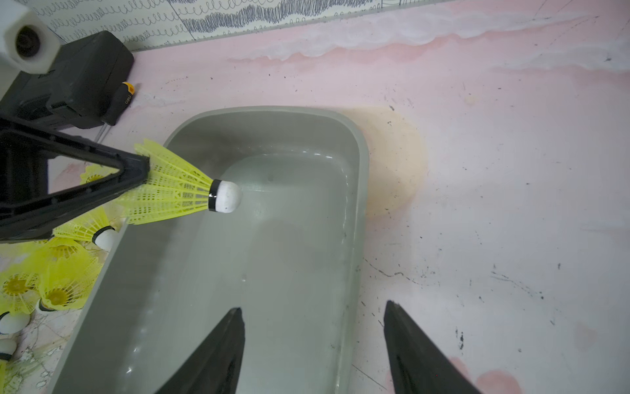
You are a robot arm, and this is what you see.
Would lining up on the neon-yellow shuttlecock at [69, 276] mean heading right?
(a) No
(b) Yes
(a)
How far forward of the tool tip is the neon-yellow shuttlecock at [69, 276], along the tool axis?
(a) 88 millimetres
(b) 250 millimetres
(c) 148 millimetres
(c)
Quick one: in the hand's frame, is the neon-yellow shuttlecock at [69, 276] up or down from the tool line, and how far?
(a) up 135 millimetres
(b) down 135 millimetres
(b)
